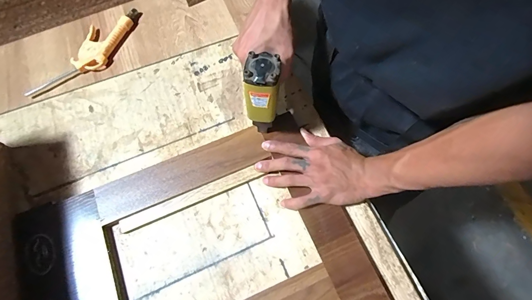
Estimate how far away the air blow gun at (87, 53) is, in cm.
55.5
